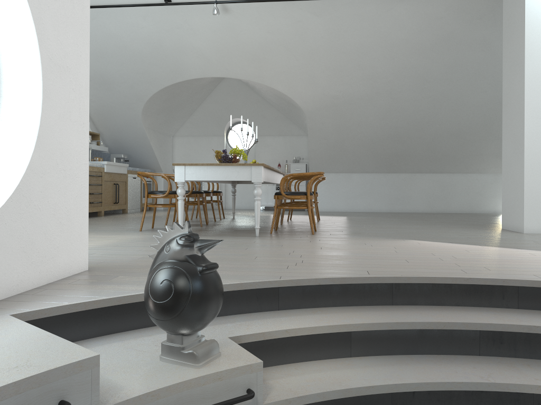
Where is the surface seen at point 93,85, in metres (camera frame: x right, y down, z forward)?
(-3.51, -2.05, 9.29)

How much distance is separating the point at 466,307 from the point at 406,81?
21.8 ft

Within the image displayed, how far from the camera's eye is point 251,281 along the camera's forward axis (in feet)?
8.64

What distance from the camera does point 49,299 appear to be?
217cm

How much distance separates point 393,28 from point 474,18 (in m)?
1.27

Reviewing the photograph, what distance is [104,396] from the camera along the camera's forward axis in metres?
1.55

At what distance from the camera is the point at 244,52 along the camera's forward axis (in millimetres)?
8414

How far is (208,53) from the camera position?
8480 mm

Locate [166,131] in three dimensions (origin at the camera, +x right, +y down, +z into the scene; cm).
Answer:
(-254, -141, 1145)

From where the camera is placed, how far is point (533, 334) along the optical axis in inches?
94.7

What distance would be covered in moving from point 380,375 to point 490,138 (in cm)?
877

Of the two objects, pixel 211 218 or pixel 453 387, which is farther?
pixel 211 218

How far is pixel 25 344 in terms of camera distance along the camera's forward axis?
5.10ft

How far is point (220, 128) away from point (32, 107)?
943 cm

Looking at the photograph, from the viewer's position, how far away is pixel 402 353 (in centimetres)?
245

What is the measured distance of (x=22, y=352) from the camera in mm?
1477

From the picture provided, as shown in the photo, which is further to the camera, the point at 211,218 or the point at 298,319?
the point at 211,218

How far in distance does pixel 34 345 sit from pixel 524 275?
8.80 feet

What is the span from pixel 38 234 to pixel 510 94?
5.91 m

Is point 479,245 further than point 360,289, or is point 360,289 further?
point 479,245

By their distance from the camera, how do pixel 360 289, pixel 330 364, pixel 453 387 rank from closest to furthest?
pixel 453 387 < pixel 330 364 < pixel 360 289

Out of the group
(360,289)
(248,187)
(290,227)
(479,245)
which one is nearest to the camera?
(360,289)

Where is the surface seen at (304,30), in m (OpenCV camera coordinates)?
(0.57, -2.68, 7.96)
